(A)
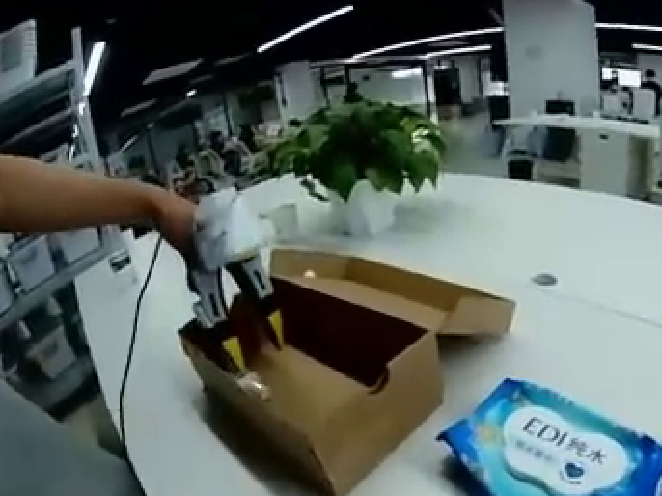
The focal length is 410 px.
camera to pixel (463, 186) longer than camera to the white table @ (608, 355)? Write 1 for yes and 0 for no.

1

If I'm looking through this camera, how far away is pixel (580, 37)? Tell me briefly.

Pixel (580, 37) sits about 427.5 cm away.

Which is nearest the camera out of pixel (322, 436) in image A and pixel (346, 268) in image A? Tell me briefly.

Going with pixel (322, 436) in image A.

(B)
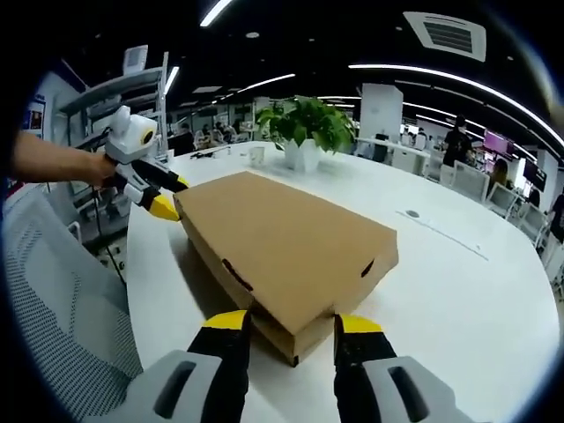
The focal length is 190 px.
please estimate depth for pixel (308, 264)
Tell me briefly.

Close to 12.8 cm.

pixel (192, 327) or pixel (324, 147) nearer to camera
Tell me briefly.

Closer: pixel (192, 327)

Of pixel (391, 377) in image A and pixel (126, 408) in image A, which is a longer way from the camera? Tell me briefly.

The farther one is pixel (126, 408) in image A.

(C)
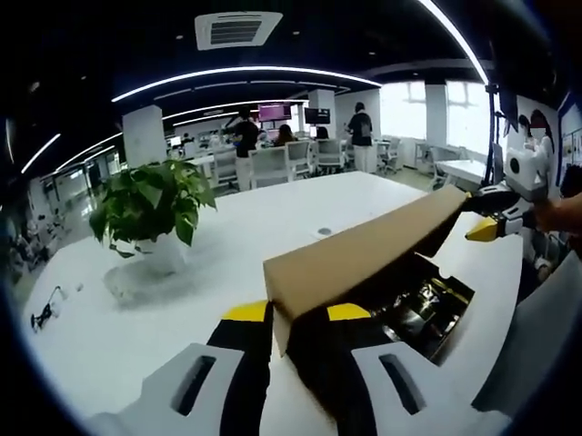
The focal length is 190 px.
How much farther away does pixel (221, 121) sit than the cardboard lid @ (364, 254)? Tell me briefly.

I'd say 572.2 cm.

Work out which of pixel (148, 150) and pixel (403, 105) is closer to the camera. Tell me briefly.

I'd say pixel (148, 150).

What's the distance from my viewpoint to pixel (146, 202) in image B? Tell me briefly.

I'd estimate 18.8 cm.

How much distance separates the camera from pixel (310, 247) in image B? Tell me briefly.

Estimated at 14.4 cm.

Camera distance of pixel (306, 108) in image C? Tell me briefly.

Roughly 350.6 cm.

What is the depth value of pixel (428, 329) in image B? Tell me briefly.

15.6 cm from the camera.

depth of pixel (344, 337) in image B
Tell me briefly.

7.7 cm or so.

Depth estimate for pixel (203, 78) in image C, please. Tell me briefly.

I'd say 335.7 cm.

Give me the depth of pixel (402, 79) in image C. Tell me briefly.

About 383.2 cm from the camera.

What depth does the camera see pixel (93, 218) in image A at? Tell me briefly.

About 39.1 cm from the camera.

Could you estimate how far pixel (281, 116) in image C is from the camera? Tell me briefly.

318.3 cm or so.

